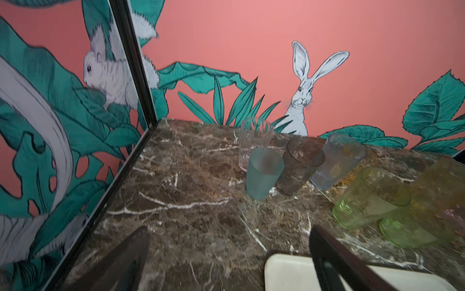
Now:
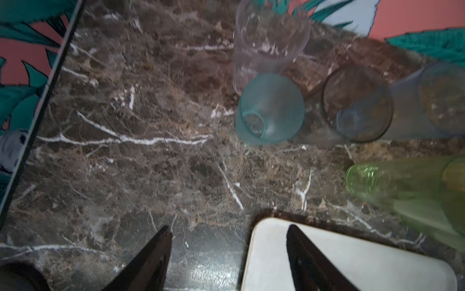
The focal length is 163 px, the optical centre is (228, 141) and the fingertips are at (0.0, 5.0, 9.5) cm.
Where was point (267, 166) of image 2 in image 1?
[275, 213]
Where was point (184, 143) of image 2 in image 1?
[213, 204]
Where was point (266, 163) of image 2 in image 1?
[273, 211]
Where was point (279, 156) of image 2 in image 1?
[281, 205]
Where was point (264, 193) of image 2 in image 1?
[279, 235]
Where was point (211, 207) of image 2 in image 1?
[240, 252]
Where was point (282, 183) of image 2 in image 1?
[289, 225]
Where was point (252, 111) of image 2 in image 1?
[255, 169]
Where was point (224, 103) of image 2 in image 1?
[235, 176]
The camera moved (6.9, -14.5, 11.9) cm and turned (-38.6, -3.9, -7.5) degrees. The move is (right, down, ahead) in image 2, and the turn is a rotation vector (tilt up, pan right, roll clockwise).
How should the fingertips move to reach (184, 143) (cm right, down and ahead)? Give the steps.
Same point in image 1: (213, 204)
Lens distortion: small, but non-square pixels can throw off triangulation
Estimated depth ~ 29.1 cm
Right of the camera ~ -7.7 cm
Down from the camera ~ 0.4 cm
From the fingertips = (right, down, depth) - fingertips = (-7.7, 0.4, 29.1) - (0.0, 5.0, 9.5) = (-7.7, -4.6, 19.6) cm
Is that point where the fingertips would close? no
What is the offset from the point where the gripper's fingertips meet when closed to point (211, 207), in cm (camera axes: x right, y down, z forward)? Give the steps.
Same point in image 1: (240, 252)
Lens distortion: small
Without the rotation = (240, 252) rotated by (38.6, 3.9, 7.5) degrees = (243, 130)
Disparity in y = 130 - 207 = -77 px
Pixels from centre = 130 - 141 = -11 px
Depth = (focal length * move down - pixels from centre * move ahead) / disparity = (163 * (-14.5) - (-11) * 11.9) / (-77) = (-2363.5 - (-130.9)) / (-77) = -2232.6 / (-77) = 29.0 cm
Right of the camera ~ -3.0 cm
Down from the camera ~ 11.1 cm
From the fingertips = (right, down, depth) - fingertips = (-3.0, 11.1, 29.0) - (0.0, 5.0, 9.5) = (-3.0, 6.1, 19.5) cm
Is that point where the fingertips would close? no
